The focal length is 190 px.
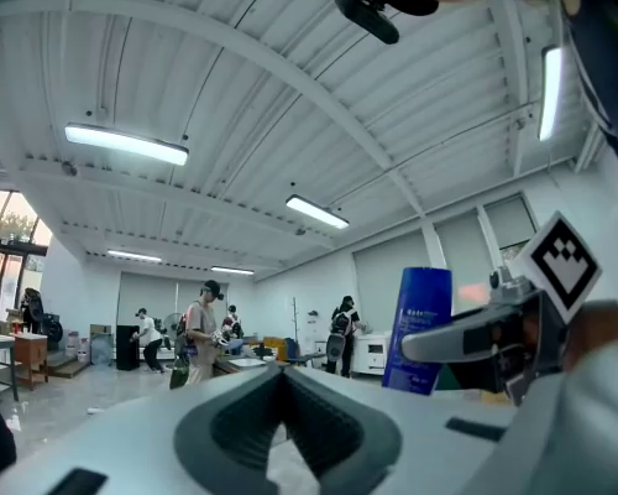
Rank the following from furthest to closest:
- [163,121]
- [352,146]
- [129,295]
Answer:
[129,295], [352,146], [163,121]

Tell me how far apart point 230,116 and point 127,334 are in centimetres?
454.8

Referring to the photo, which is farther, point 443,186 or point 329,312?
point 329,312

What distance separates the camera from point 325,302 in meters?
4.16

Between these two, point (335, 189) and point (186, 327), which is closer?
point (186, 327)

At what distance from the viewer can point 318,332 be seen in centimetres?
404.4

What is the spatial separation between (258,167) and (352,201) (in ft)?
5.03

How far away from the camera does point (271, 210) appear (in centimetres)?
294.1

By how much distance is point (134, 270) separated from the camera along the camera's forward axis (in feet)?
11.16

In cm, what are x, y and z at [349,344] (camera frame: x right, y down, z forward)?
(72.8, 164.4, 292.8)

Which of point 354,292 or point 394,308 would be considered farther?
point 354,292

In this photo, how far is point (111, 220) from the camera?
2.22 m

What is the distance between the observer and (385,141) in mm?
1919

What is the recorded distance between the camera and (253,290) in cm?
539.6

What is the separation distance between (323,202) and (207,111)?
196.6cm

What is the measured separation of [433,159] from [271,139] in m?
1.98

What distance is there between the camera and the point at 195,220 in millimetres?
2860

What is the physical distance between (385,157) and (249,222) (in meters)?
1.99

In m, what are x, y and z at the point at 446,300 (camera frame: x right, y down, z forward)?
(0.137, 0.047, 0.160)

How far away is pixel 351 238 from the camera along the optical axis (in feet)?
12.75

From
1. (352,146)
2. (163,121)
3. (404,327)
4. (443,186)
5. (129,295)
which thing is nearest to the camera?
(404,327)

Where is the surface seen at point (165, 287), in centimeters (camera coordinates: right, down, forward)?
(-373.2, 96.9, 390.4)

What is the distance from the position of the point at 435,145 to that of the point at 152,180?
322.7 cm
